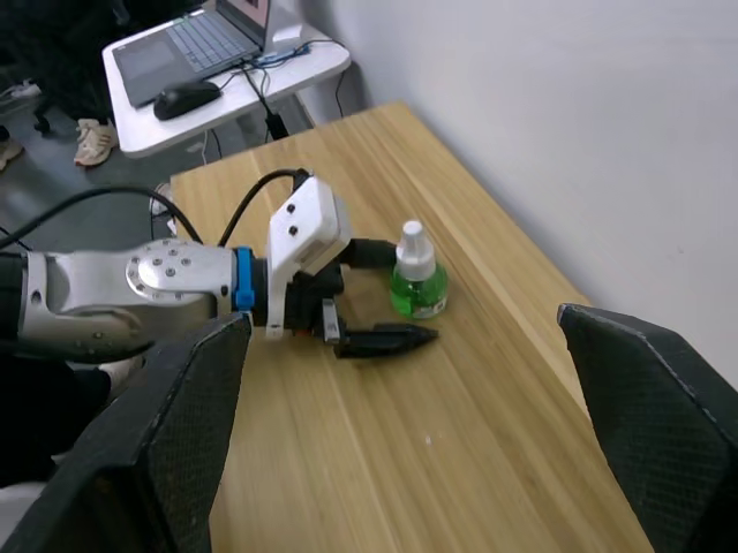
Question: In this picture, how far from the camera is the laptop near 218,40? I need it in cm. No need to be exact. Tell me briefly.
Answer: 86cm or so.

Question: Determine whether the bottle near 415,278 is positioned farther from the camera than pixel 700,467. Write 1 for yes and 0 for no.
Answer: 1

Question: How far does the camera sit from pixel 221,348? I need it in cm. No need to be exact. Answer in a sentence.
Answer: I'd estimate 9cm.

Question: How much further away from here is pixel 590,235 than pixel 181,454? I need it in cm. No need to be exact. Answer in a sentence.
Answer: Pixel 590,235 sits 25cm further back.

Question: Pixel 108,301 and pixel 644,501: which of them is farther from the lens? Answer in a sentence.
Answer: Pixel 108,301 sits farther back.

